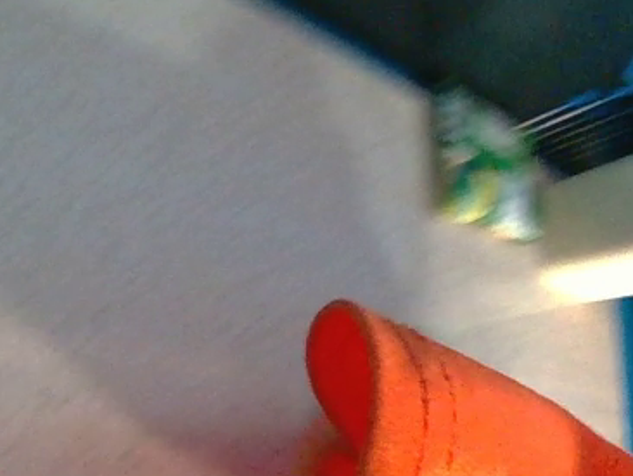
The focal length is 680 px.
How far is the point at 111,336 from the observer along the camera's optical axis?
1.287 ft

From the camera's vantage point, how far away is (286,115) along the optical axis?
536mm

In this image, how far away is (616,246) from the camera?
2.251ft

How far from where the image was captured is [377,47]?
62.9 centimetres

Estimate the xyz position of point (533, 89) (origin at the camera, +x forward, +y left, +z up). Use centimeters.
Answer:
(69.1, -21.4, 14.6)

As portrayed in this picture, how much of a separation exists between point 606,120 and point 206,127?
0.464m

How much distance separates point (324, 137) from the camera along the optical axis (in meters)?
0.560

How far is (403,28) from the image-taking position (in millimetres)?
607

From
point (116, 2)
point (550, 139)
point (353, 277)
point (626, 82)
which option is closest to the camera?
point (116, 2)

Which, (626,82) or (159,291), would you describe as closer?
(159,291)

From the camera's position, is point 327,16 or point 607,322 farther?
point 607,322

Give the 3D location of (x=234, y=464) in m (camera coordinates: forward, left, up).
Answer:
(0.426, 0.054, -0.148)

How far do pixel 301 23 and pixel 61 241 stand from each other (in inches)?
11.50

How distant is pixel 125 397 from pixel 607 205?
538 millimetres

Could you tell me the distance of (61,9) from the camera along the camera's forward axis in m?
0.426

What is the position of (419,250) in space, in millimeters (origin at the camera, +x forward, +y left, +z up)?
(610, -92, -12)

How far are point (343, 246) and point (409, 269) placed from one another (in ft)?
0.262

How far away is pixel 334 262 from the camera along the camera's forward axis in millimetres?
535

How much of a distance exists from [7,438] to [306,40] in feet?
1.274

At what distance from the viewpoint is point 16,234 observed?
1.214 ft

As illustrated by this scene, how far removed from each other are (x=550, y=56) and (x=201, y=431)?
46.5cm

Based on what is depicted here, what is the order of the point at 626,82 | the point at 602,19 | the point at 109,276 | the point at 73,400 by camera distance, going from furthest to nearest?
the point at 626,82 → the point at 602,19 → the point at 109,276 → the point at 73,400

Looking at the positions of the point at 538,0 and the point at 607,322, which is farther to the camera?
the point at 607,322
